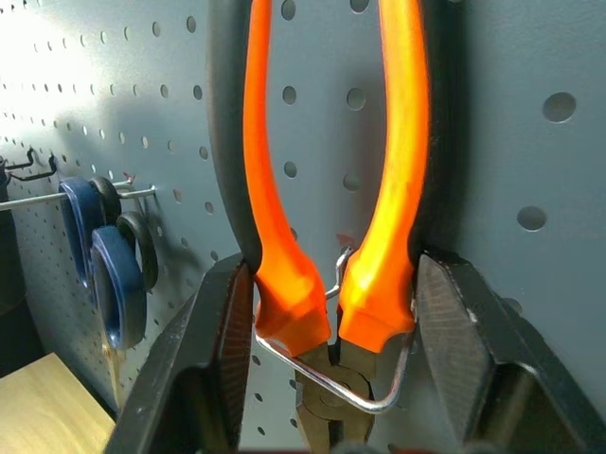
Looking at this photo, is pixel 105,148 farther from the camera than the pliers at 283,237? Yes
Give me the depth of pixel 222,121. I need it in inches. 2.8 in
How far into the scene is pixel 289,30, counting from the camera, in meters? 0.113 m
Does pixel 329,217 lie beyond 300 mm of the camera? No
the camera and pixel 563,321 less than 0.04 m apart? No
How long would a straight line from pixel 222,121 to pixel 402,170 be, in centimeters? 3.9 cm
